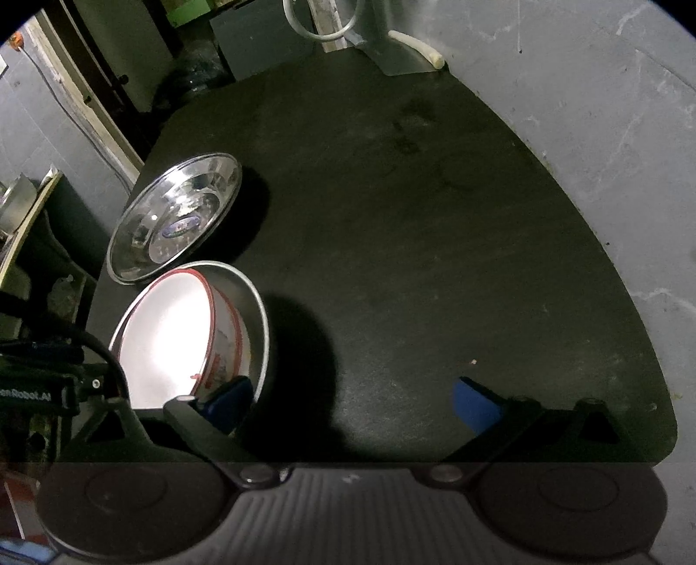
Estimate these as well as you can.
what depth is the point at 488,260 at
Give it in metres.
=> Approximately 0.205 m.
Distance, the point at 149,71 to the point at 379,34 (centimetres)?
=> About 164.9 cm apart.
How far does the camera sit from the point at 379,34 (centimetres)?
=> It's about 57.7 cm away.
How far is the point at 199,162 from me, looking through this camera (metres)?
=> Around 0.299 m.
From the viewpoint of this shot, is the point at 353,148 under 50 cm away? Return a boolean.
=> True
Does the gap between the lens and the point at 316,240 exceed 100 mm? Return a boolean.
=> True
